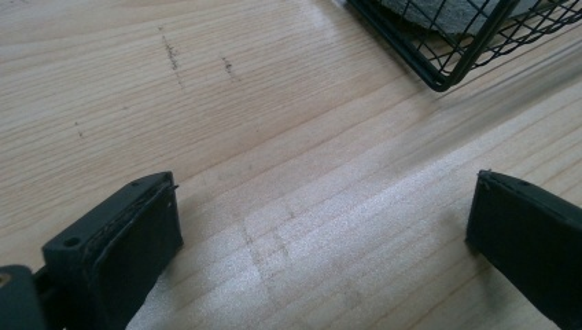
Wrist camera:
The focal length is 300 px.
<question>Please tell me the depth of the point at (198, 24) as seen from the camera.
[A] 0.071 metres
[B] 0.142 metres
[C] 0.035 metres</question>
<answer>B</answer>
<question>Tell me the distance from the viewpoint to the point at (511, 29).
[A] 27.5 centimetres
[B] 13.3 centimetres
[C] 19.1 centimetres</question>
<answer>B</answer>
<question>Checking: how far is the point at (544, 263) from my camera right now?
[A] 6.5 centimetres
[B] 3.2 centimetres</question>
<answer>A</answer>
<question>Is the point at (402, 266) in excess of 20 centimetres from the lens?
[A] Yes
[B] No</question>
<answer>B</answer>
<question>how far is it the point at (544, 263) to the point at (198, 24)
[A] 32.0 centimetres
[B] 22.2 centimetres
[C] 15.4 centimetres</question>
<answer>C</answer>
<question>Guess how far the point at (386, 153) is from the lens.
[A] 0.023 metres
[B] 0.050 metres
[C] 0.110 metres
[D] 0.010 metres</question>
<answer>C</answer>
